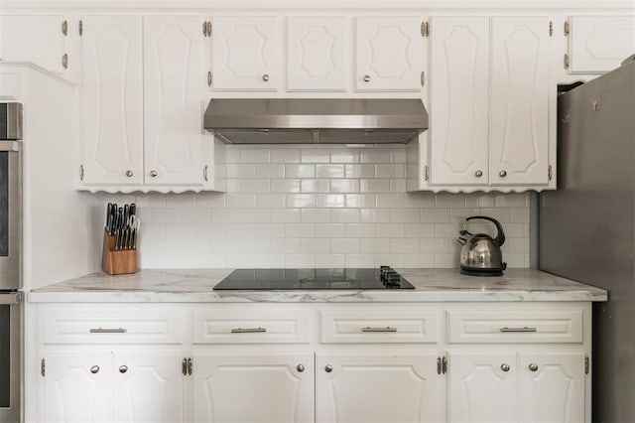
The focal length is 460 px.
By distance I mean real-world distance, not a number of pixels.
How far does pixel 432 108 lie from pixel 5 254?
7.05 ft

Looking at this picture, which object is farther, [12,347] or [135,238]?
[135,238]

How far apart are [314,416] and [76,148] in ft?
5.93

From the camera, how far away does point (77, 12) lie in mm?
2406

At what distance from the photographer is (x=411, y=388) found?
2.10m

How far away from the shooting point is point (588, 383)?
210cm

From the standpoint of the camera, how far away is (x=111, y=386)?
2086mm

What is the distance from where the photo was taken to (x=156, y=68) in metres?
2.41

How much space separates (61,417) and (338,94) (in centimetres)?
205

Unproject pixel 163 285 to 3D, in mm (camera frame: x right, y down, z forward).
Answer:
(-750, 359, 2234)

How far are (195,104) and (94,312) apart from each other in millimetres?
1133

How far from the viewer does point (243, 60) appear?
2.41m

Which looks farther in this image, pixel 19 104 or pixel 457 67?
pixel 457 67

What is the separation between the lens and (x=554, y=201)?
2533 mm

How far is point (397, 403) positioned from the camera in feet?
6.89

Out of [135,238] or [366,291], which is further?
[135,238]

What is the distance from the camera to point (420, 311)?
2.10m

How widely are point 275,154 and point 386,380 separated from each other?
55.8 inches

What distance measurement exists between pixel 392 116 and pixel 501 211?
1038mm

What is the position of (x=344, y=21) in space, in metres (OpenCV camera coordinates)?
(0.14, -1.00, 2.42)

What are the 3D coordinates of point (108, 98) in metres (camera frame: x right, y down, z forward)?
(-1.09, -0.59, 2.41)
